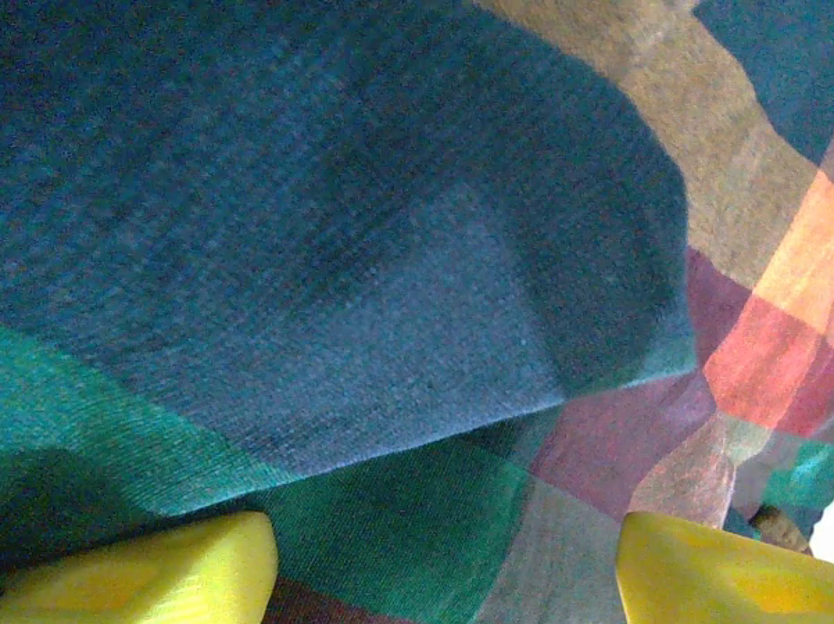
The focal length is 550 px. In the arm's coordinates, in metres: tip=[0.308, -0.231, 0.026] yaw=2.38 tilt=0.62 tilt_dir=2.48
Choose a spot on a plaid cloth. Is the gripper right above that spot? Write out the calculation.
Plaid cloth: pixel (441, 284)
Going straight down, the gripper lands at: (419, 516)
Offset right in the image ~ 0.000 m
Offset up in the image ~ 0.045 m
Image right, in the arm's axes = (cos(yaw), sin(yaw)) = (cos(2.38), sin(2.38)) = (-0.724, 0.690)
Image up, in the arm's axes = (-sin(yaw), cos(yaw)) = (-0.690, -0.724)
Move = offset right * image right + offset up * image up = 0.000 * (-0.724, 0.690) + 0.045 * (-0.690, -0.724) = (-0.031, -0.033) m
Target = tip + move = (0.308, -0.231) + (-0.031, -0.033) = (0.277, -0.264) m
Length of the move = sqrt((-0.031)**2 + (-0.033)**2) = 0.045 m
Lined up (within 0.02 m)? 0.045 >= 0.02, so no
